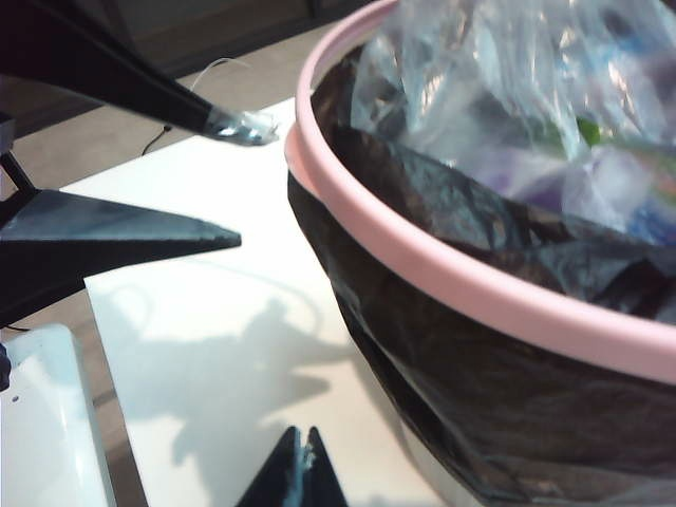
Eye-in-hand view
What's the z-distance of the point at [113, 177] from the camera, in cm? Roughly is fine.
~67cm
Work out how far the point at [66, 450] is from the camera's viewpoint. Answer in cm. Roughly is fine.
~40cm
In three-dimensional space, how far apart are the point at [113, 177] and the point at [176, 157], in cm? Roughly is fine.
~9cm
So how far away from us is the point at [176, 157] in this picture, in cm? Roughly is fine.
~68cm
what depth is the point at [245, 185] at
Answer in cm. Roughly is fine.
~62cm
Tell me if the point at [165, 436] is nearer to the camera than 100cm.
Yes
